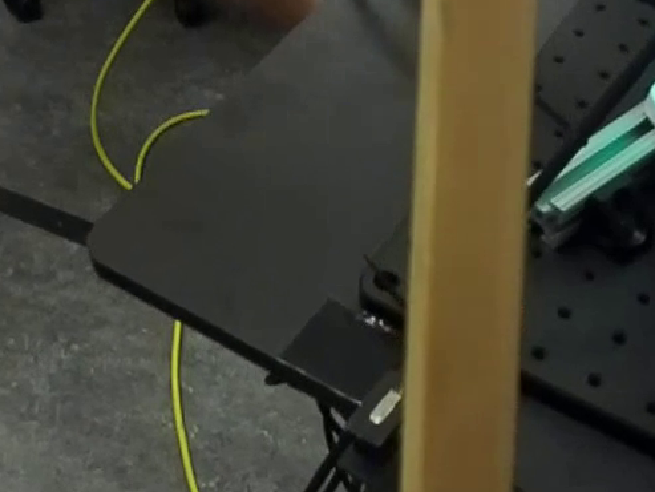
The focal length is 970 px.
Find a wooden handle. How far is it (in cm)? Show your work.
Pixel: (477, 87)
Opposite edges: (409, 297), (522, 302)
Size in the image = √((522 - 409)² + (302 - 297)²) = 113 px
Actual size ≈ 1.6 cm
Distance = focal length × actual size / size in the image = 970 × 1.6 / 113 = 13.7 cm
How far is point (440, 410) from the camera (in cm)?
13.8
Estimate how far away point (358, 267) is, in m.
0.470
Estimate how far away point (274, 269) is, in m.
0.473
